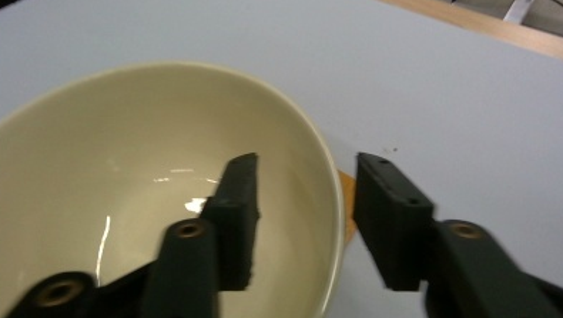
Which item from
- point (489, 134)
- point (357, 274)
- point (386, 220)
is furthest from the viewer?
point (489, 134)

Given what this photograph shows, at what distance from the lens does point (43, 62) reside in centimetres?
22.9

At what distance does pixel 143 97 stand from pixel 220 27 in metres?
0.144

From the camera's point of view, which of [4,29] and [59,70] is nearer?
[59,70]

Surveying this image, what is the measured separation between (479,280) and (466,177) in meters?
0.137

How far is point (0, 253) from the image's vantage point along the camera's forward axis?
0.107 metres

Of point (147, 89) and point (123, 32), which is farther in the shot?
point (123, 32)

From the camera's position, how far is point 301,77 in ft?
0.713

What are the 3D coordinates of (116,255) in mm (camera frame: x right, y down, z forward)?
(-71, 42, 132)

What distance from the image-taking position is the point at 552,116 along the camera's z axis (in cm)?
19.7

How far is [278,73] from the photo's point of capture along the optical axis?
0.722 feet

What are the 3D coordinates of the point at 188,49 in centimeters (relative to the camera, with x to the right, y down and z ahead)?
(-7.1, -8.4, 23.7)

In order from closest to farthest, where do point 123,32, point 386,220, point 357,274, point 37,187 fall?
point 386,220, point 37,187, point 357,274, point 123,32

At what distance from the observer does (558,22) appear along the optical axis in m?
1.370

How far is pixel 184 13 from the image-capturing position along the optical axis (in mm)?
265

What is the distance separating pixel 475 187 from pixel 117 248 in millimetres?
183

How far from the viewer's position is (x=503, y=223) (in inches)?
6.14

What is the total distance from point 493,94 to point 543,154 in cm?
5.0

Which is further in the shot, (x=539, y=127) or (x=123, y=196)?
(x=539, y=127)

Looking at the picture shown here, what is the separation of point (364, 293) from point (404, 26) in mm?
213

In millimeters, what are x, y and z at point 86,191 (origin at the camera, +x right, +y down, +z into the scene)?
(-87, 15, 138)

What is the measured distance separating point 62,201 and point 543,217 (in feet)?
0.752

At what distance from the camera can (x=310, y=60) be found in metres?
0.228
